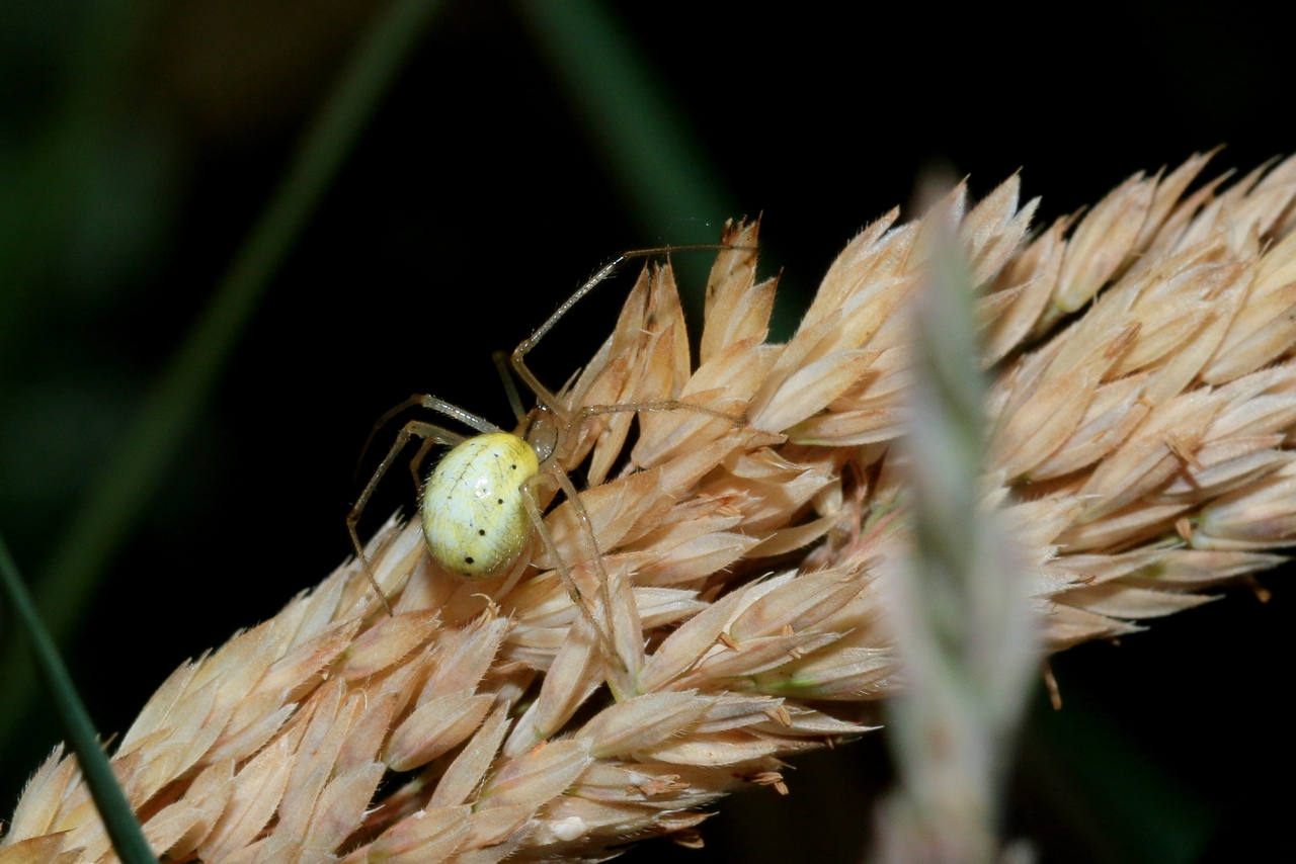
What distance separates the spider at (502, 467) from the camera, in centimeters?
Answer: 4.5 centimeters.
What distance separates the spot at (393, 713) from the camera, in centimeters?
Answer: 3.6 centimeters.
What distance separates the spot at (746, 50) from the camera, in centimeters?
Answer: 6.4 centimeters.
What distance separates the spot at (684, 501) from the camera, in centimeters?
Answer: 3.9 centimeters.
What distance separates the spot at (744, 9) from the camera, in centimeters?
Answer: 6.4 centimeters.
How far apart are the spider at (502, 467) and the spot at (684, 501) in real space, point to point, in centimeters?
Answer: 0.8 centimeters.
